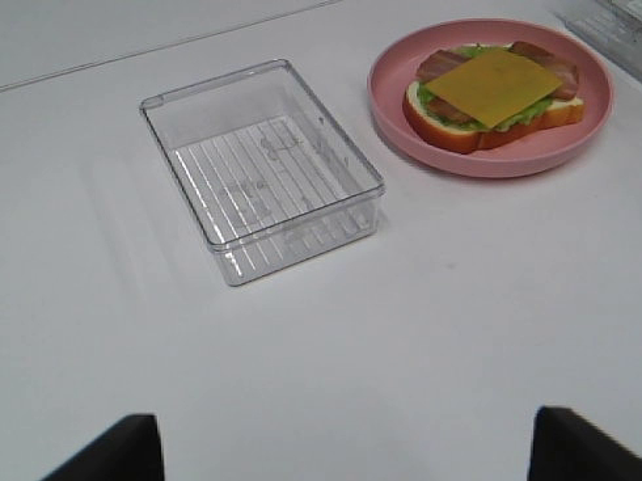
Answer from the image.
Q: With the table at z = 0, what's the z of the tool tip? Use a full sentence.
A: To bring its tips level with the table, the hand must descend 24.3 cm.
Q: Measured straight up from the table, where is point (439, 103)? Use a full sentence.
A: Measured up from the table, point (439, 103) is at 2.9 cm.
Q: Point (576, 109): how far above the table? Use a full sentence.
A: Point (576, 109) is 2.0 cm above the table.
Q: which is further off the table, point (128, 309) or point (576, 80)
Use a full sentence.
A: The one that's higher is point (576, 80).
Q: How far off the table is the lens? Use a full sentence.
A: The lens's height over the table is 35.6 cm.
